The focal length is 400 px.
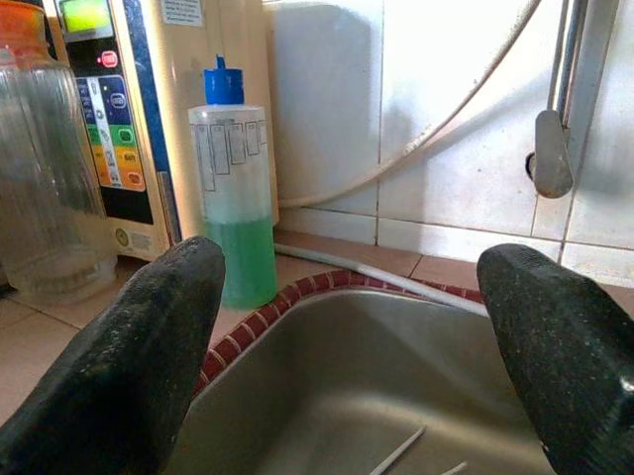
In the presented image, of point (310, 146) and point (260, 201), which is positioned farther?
point (310, 146)

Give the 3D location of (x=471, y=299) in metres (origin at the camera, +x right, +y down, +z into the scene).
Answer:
(0.142, 0.061, 0.366)

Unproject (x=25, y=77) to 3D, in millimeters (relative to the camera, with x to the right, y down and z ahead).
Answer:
(-235, -125, 316)

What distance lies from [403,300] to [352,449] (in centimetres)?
15.9

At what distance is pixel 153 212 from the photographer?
1.202ft

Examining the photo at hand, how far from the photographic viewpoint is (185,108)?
1.059 feet

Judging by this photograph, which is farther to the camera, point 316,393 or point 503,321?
point 316,393

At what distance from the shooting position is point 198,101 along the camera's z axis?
1.093 feet

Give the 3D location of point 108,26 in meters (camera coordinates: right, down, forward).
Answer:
(-0.169, -0.167, 0.318)

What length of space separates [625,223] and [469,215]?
13.6cm

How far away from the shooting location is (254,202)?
12.76 inches

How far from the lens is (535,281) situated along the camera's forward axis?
0.08m

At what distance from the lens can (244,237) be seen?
331 mm

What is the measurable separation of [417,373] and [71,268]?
35.7 centimetres

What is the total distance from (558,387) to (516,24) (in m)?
0.29

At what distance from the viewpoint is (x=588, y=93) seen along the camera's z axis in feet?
1.11

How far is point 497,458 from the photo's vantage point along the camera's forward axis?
372 millimetres

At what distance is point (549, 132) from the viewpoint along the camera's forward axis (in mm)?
308

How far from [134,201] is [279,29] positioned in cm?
25.3

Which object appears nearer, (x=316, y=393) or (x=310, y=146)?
(x=316, y=393)

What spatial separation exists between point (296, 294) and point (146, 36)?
0.838 ft

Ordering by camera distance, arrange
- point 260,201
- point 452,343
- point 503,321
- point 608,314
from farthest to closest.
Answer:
point 452,343, point 260,201, point 503,321, point 608,314

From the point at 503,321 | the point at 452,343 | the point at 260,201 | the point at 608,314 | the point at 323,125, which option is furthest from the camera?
the point at 323,125
